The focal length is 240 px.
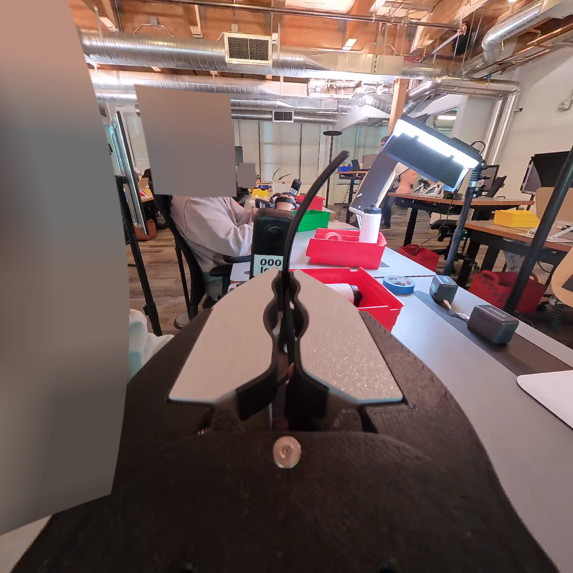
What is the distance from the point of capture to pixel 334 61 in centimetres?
394.0

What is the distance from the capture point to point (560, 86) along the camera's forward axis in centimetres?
371.2

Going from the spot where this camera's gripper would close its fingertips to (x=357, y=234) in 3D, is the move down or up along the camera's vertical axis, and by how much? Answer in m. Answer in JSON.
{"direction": "up", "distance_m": 0.230}

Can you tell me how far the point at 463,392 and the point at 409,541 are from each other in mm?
484

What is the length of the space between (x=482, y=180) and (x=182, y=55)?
4.58 meters

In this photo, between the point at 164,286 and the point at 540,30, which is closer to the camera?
the point at 164,286

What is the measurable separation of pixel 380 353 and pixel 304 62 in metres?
5.24

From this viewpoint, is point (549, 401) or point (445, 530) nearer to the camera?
point (445, 530)

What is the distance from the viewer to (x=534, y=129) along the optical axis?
4068mm

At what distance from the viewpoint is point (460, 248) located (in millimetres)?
3539

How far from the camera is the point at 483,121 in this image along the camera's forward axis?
4.78 metres

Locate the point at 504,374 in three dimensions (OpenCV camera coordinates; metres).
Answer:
(0.406, 0.163, 0.448)

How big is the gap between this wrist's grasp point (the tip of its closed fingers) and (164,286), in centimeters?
267.1

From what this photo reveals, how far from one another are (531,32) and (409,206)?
3433 millimetres

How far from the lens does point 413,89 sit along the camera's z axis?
180.15 inches

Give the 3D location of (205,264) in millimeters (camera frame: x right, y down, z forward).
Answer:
(-368, -101, 1087)

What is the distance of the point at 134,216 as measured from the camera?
78.8cm

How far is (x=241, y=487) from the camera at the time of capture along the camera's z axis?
0.04m

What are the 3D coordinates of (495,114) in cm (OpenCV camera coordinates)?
(396.6, -326.3, 456.7)

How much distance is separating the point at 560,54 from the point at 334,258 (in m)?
6.00

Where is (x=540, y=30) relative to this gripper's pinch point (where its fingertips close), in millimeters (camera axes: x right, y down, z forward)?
(3511, -3535, 3184)

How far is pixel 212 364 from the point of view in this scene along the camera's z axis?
0.07 meters

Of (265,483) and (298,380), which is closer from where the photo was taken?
(265,483)

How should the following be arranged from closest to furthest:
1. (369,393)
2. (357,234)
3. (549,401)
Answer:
(369,393) → (549,401) → (357,234)

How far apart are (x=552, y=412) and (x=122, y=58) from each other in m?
5.78

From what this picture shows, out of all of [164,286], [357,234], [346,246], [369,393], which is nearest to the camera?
[369,393]

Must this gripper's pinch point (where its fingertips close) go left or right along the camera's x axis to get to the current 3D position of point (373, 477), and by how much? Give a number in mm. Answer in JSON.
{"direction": "right", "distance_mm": 17}
